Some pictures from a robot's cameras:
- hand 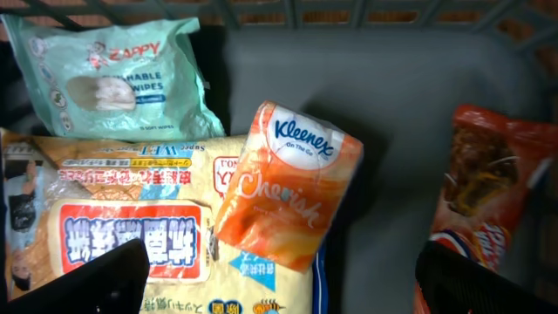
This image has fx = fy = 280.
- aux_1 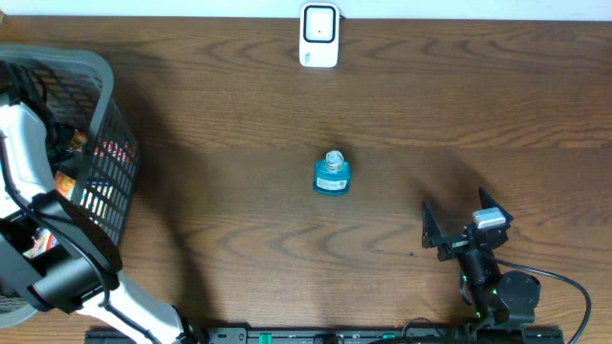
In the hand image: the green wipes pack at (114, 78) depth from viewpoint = 16 cm
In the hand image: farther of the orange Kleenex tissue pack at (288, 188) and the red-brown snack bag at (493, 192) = The red-brown snack bag
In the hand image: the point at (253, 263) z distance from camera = 16 cm
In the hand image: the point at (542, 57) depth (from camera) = 15 cm
